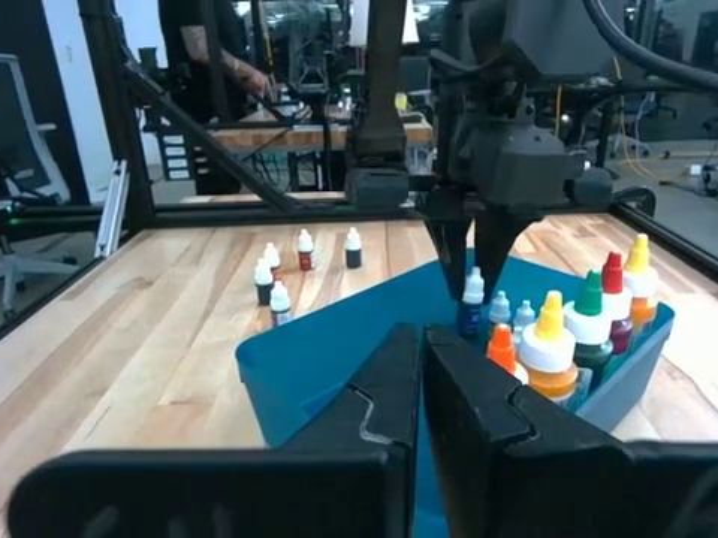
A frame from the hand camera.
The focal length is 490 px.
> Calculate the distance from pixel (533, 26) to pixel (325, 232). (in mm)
Approx. 542 mm.
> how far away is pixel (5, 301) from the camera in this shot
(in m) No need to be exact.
Approx. 2.39 m.
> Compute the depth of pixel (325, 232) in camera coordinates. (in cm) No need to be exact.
Approx. 75 cm.
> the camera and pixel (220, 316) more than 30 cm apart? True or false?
True.
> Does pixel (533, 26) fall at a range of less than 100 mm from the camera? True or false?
False.
